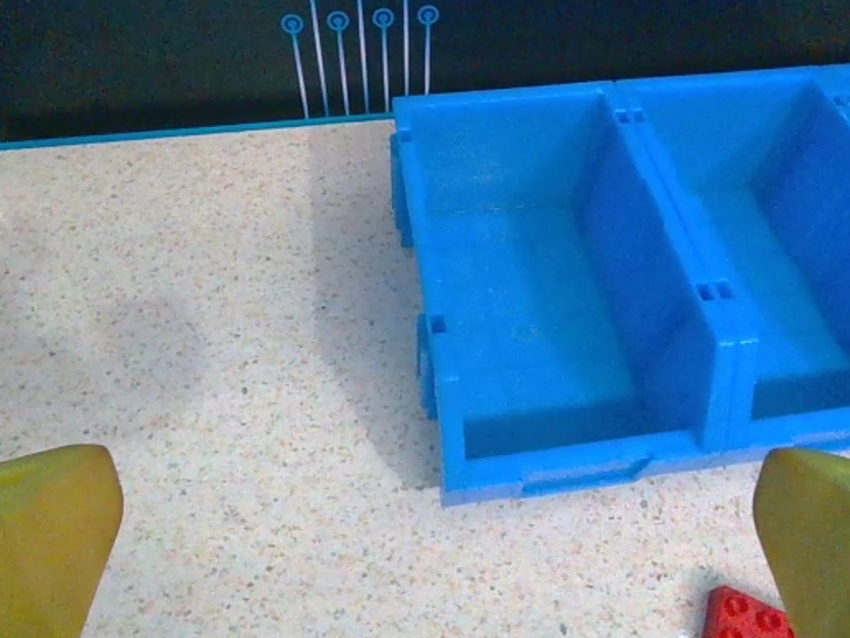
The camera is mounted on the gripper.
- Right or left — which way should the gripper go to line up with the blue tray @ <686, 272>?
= right
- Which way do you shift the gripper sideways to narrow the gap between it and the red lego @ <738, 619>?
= right
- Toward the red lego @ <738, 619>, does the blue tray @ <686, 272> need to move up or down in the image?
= down
